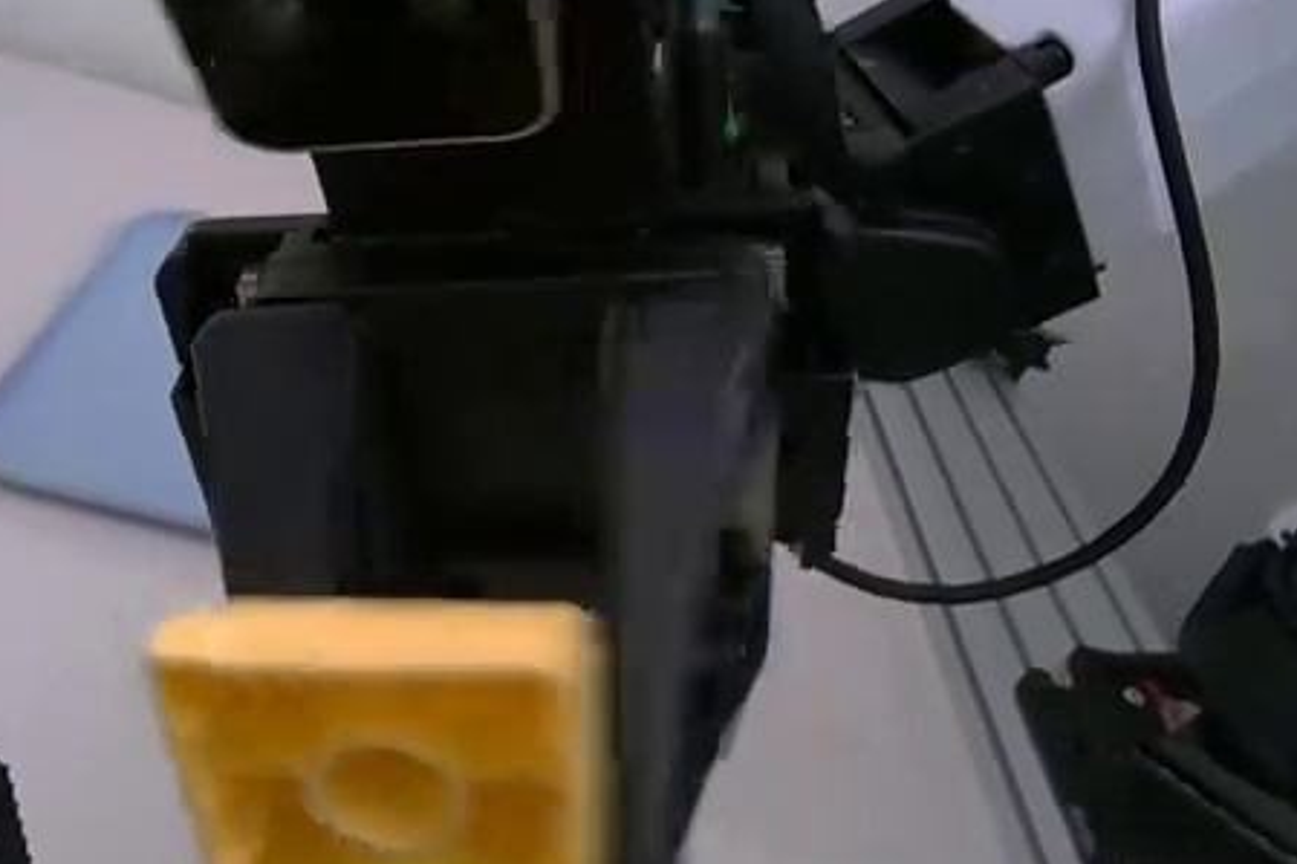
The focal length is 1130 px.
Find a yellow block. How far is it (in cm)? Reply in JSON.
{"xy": [391, 764], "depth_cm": 8.8}
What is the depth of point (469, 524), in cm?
17.3
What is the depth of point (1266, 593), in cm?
39.4
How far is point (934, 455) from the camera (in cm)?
76.4
